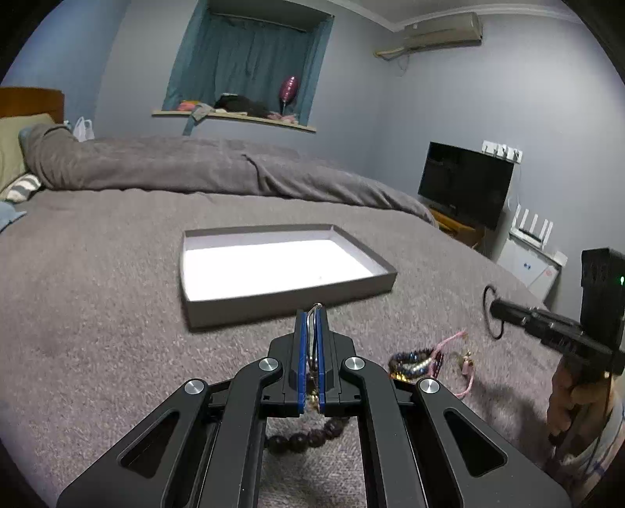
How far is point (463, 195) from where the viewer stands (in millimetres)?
1333

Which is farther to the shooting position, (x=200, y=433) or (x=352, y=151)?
(x=352, y=151)

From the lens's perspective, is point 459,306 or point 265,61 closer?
point 459,306

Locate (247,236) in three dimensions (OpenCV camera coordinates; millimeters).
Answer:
(-115, -38, 407)

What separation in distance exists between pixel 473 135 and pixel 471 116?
0.17 m

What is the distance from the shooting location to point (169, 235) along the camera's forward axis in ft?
1.30

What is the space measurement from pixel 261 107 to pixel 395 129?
142.2 centimetres

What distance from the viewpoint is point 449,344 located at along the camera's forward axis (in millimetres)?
259

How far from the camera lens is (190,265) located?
32.5cm

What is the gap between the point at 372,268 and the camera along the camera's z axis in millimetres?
402

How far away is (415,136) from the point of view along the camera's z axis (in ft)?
6.24

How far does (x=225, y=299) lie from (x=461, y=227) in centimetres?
142.4

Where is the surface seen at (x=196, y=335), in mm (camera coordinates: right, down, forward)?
(-118, 79, 216)

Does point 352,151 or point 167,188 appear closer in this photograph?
point 167,188

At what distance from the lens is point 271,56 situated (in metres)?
2.06

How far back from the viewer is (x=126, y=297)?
22.7 centimetres

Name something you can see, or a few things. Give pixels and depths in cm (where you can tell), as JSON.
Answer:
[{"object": "TV", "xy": [465, 184], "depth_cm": 131.0}, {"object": "rolled grey duvet", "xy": [195, 168], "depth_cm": 66.8}, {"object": "pink cord bracelet", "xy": [453, 352]}, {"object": "shallow grey box", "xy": [289, 301], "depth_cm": 26.4}]

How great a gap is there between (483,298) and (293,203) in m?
0.58
